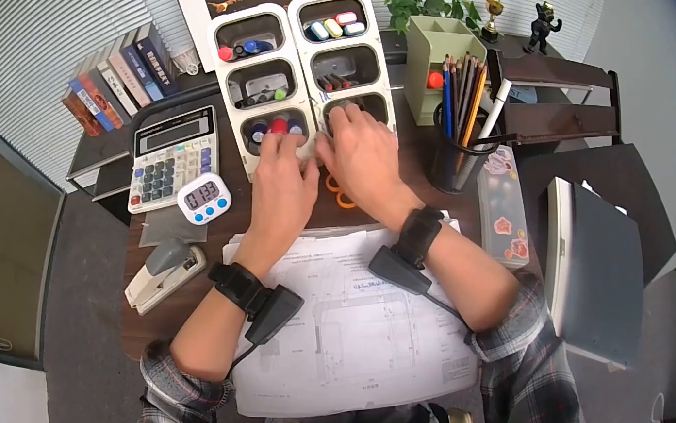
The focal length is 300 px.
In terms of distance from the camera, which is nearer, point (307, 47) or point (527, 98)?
point (307, 47)

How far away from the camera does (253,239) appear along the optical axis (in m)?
0.301

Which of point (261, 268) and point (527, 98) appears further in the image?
point (527, 98)

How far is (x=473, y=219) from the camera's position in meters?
0.371

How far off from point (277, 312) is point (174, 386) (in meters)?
0.132

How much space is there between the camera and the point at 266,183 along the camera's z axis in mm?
307

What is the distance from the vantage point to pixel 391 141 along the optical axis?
32.8 centimetres

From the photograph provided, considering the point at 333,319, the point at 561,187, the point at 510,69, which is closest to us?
the point at 333,319

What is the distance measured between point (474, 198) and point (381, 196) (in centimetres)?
16.5

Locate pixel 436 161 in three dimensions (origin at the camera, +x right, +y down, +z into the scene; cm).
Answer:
(13.1, -6.6, 37.3)

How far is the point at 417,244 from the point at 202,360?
246mm

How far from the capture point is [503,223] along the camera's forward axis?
0.338 metres

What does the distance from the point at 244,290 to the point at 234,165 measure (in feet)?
0.686

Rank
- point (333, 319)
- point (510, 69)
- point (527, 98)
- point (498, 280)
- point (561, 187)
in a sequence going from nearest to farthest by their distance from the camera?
point (498, 280) < point (333, 319) < point (561, 187) < point (510, 69) < point (527, 98)

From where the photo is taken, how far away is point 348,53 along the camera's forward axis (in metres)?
0.404

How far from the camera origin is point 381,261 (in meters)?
0.309

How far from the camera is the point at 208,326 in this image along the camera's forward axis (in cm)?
25.9

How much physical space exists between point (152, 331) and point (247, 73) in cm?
40.4

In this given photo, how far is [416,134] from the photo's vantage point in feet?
1.471

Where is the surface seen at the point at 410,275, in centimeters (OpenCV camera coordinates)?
(7.8, 6.6, 30.6)

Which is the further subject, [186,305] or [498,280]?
[186,305]

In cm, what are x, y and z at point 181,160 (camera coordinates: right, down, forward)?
(-23.2, -8.0, 40.1)

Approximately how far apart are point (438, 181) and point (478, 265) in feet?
0.471
